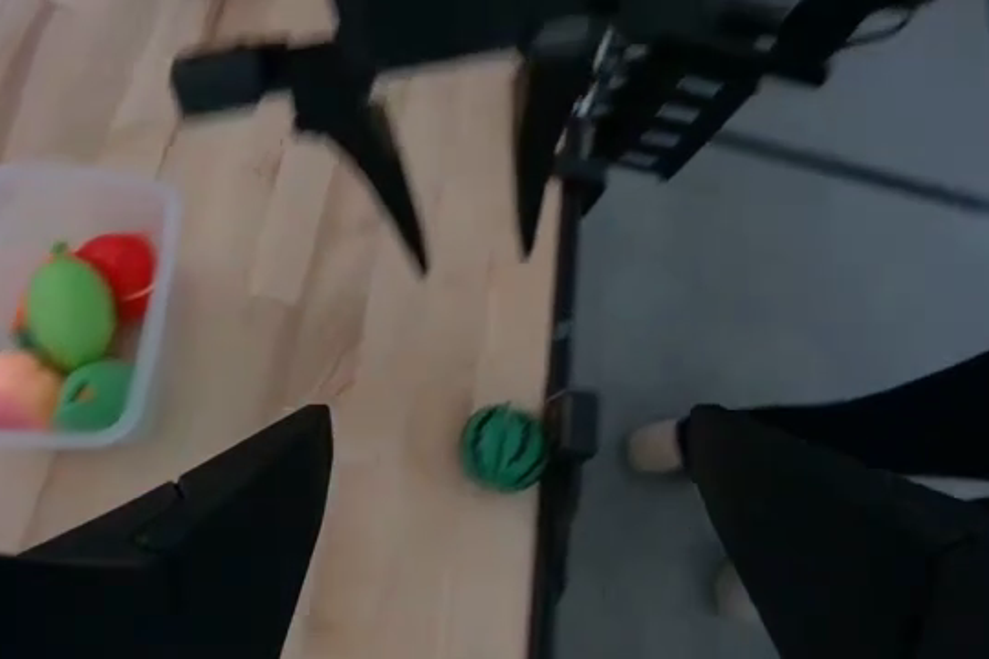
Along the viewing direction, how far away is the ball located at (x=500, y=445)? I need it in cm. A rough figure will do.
I'd say 40 cm.

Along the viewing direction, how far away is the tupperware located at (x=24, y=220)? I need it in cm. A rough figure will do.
I'd say 40 cm.

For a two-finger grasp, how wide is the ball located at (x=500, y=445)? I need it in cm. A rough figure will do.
6 cm

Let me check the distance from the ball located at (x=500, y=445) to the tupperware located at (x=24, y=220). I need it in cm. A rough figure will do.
The distance is about 36 cm.

